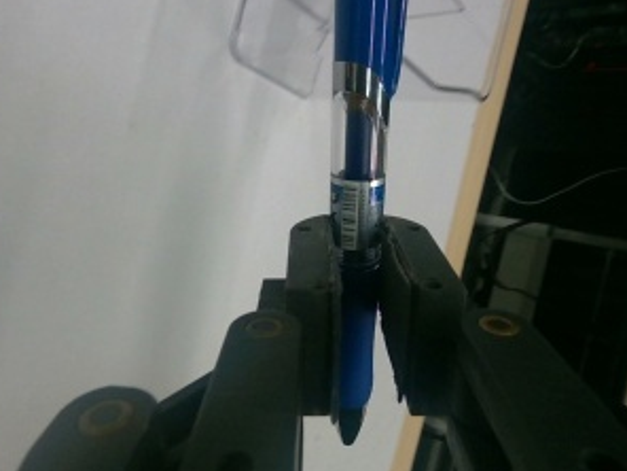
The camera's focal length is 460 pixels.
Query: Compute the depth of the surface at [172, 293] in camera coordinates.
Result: 20.9cm.
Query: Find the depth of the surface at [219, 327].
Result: 23.3cm.
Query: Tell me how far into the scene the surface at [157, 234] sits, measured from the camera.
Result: 19.9cm.
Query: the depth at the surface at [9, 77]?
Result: 14.9cm.
